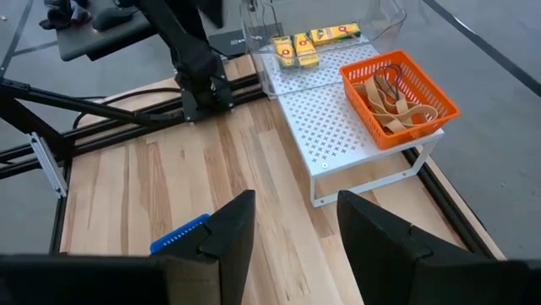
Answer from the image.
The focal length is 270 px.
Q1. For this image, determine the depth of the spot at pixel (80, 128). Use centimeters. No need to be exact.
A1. 70 cm.

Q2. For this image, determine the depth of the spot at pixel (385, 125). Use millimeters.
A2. The depth is 416 mm.

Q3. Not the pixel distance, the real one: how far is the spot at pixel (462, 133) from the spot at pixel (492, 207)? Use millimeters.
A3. Estimated: 449 mm.

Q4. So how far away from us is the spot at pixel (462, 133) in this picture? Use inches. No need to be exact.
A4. Around 62 in.

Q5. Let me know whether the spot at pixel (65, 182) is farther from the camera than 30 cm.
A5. Yes

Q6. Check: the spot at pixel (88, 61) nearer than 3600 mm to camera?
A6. Yes

